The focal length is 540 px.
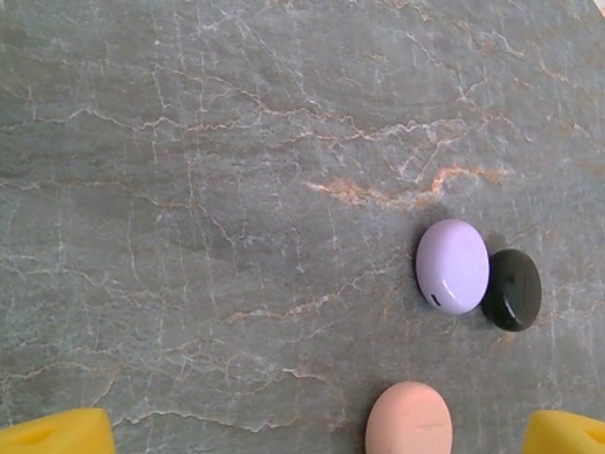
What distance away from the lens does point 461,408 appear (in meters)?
0.293

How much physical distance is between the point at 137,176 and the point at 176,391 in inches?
2.92

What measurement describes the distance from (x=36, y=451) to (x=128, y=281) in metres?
0.106

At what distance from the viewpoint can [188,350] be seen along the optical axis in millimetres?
188

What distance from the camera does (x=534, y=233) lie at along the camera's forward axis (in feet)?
1.226

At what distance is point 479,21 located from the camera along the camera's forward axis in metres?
0.353

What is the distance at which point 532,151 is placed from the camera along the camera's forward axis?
0.387 metres

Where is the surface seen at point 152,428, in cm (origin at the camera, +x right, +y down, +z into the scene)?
(-4.9, 6.6, 17.6)

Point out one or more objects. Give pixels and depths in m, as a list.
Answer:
- pink case (409, 438): 0.231 m
- black case (512, 291): 0.306 m

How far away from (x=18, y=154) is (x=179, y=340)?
0.255 ft

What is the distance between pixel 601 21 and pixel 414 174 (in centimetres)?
37.4

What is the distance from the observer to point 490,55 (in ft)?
1.176

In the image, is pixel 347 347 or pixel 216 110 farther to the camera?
pixel 347 347

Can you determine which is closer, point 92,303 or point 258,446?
point 92,303

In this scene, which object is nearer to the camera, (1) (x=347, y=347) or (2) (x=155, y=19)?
(2) (x=155, y=19)

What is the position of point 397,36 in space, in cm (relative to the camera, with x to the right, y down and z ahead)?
(5.1, -10.2, 29.0)

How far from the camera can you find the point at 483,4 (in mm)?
360

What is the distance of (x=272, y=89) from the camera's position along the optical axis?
0.227 meters
